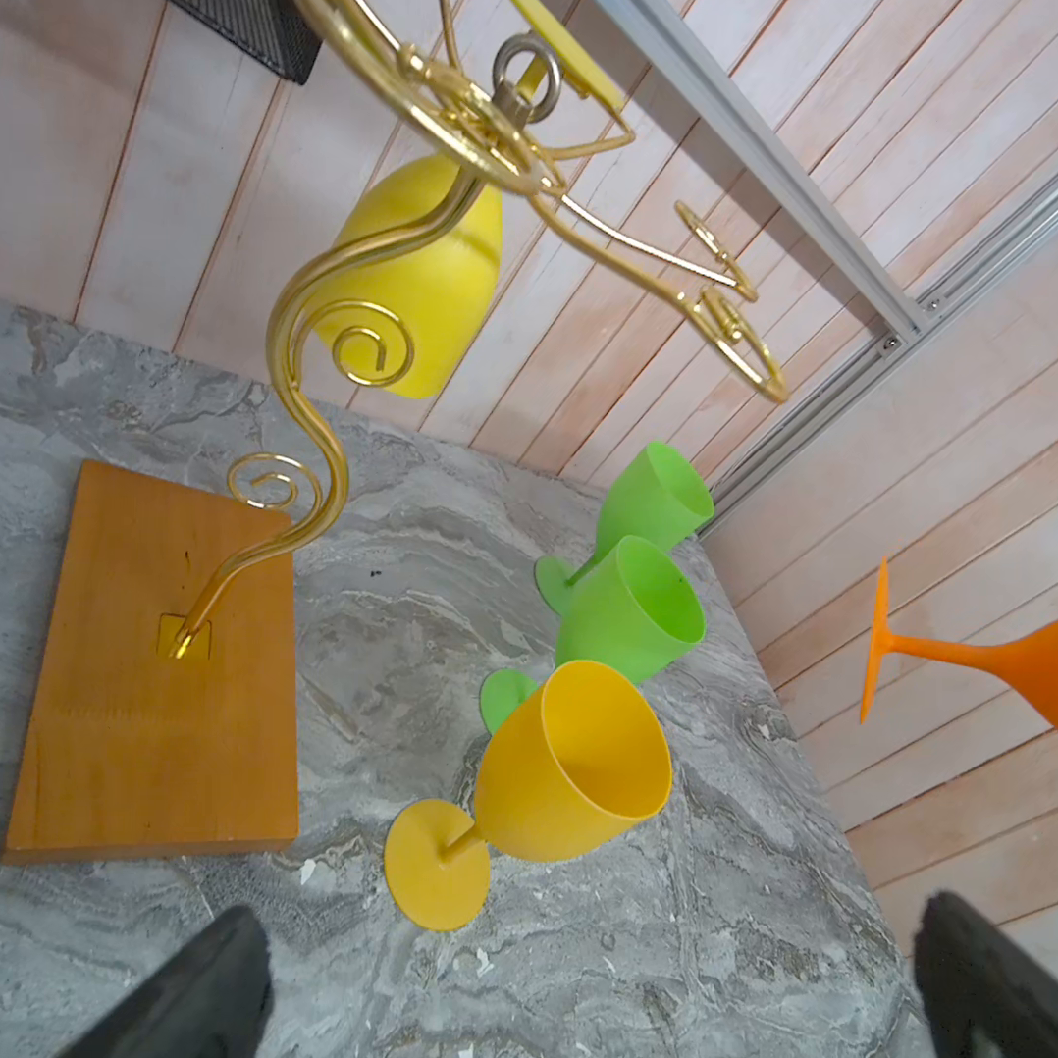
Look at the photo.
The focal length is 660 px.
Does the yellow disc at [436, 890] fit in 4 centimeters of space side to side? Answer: No.
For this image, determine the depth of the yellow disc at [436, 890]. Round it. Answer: About 39 centimeters.
